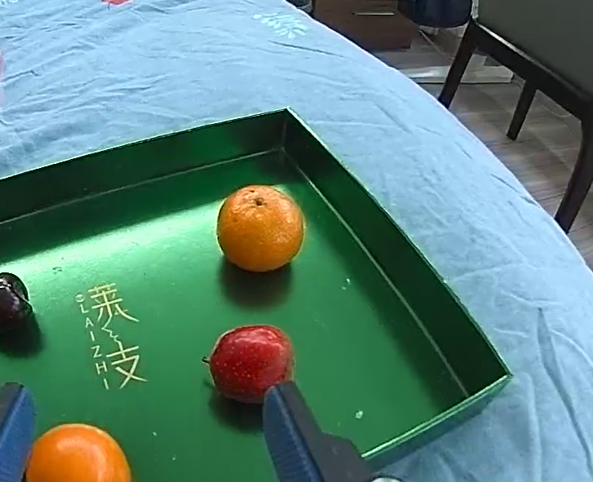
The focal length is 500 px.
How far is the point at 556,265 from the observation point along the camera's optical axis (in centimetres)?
30.3

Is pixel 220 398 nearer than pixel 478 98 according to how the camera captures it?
Yes

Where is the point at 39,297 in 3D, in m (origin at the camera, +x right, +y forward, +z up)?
(-0.133, 0.235, -0.029)

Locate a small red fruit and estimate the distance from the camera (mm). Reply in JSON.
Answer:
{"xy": [251, 363], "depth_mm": 195}

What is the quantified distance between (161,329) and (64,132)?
19.0 centimetres

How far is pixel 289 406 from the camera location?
4.24 inches

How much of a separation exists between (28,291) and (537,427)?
271 millimetres

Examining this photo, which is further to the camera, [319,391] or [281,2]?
[281,2]

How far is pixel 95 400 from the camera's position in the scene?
20.1 centimetres

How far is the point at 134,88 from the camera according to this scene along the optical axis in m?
0.391

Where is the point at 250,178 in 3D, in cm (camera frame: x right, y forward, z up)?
(-2.9, 32.2, 4.0)

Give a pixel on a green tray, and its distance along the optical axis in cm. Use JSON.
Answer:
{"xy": [424, 302], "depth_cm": 25.1}

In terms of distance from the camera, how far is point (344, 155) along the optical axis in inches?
13.59

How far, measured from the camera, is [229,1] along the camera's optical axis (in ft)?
2.005

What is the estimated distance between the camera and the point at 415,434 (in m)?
0.181

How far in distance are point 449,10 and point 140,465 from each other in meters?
1.627

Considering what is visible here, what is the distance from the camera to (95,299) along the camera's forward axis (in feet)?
0.787

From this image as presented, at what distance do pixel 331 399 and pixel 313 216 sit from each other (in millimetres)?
118

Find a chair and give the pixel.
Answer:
[571, 25]

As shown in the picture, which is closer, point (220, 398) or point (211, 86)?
point (220, 398)
